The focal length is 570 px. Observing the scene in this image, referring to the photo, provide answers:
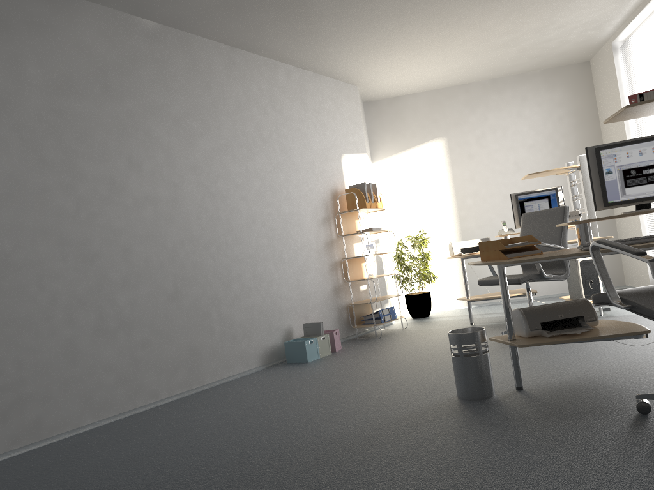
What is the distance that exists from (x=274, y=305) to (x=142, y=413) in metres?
1.69

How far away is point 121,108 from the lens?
4.24 metres

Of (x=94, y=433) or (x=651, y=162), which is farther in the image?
(x=94, y=433)

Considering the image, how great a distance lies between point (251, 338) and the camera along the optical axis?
5001 millimetres

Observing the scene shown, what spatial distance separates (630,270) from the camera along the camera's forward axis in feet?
23.2

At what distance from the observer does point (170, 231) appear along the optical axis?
444 cm

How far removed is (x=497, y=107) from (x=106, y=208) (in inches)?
215

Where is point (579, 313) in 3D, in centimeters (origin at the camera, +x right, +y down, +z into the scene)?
(142, 39, 318)

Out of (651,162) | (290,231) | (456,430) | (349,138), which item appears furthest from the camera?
(349,138)

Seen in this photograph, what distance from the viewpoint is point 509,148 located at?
24.7ft

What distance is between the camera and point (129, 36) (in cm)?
438

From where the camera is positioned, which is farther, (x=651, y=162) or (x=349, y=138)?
(x=349, y=138)

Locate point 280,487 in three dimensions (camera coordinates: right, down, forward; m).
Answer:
(-0.18, 0.96, 2.24)

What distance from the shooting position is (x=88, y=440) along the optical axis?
3.40 metres

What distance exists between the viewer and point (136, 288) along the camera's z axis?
413 centimetres

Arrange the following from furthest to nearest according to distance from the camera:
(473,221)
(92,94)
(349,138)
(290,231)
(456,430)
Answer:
(473,221) → (349,138) → (290,231) → (92,94) → (456,430)

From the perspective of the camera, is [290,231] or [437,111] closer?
[290,231]

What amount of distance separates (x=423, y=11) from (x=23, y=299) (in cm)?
404

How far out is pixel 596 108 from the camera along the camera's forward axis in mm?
7373

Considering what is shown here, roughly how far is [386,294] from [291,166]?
2.14 meters

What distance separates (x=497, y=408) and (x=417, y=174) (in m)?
5.18

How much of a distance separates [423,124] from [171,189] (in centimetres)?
427

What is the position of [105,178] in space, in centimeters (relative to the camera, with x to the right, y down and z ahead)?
(-158, -47, 404)
